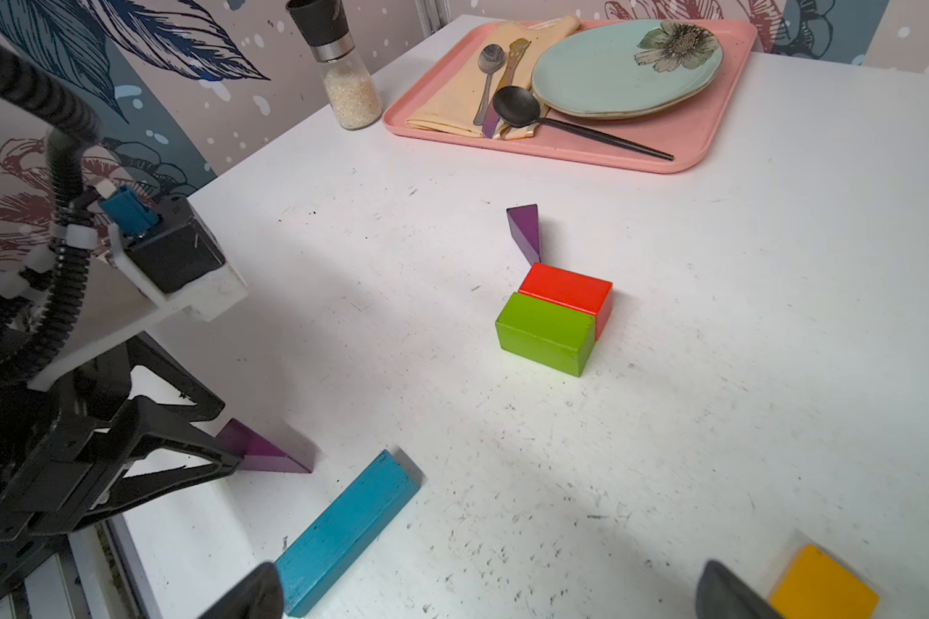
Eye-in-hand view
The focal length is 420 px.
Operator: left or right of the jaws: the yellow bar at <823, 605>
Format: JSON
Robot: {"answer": "right"}
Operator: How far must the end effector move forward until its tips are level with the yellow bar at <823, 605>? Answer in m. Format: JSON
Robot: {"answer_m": 0.052}
